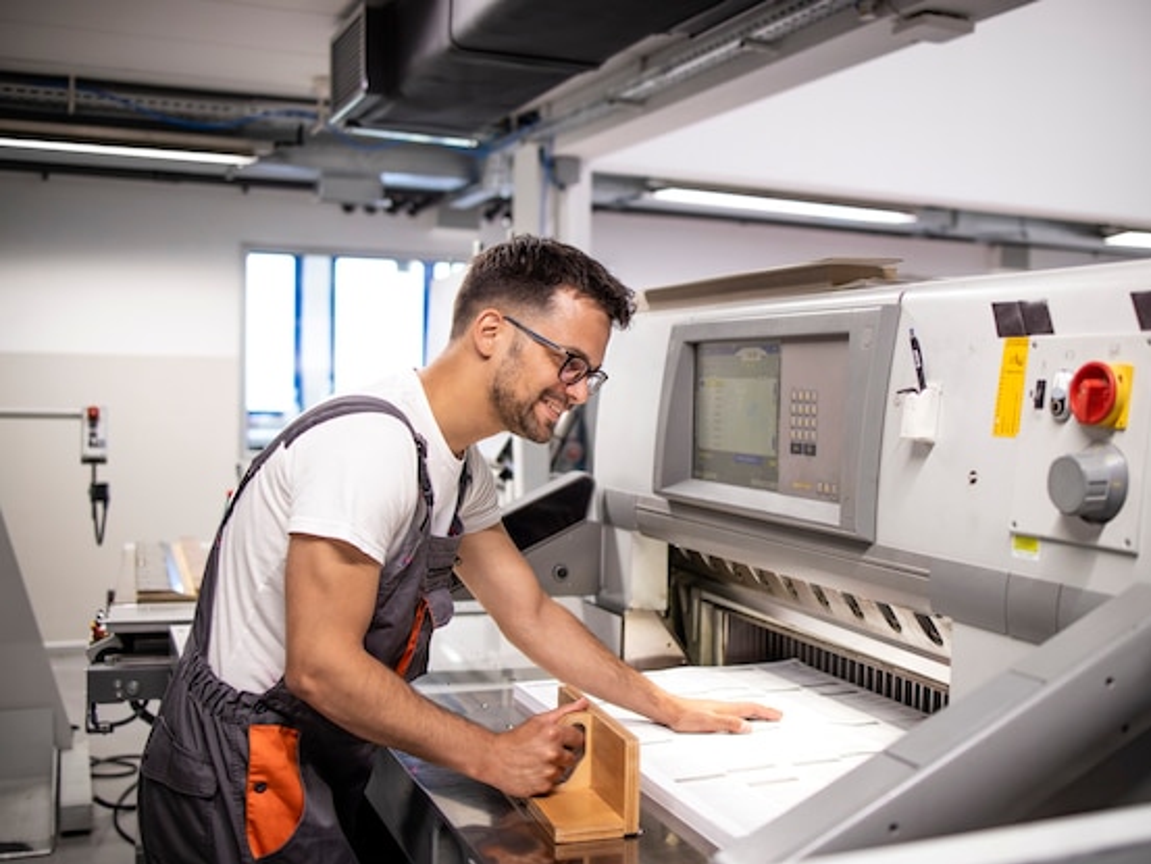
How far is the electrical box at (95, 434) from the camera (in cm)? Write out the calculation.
Opposite edges: (94, 405), (94, 464)
True size ≈ 26.5 cm
Apparent size = 464 - 405 = 59 px
Focal length ≈ 1190 px
Depth = focal length * true size / apparent size = 1190 * 26.5 / 59 = 534.5 cm
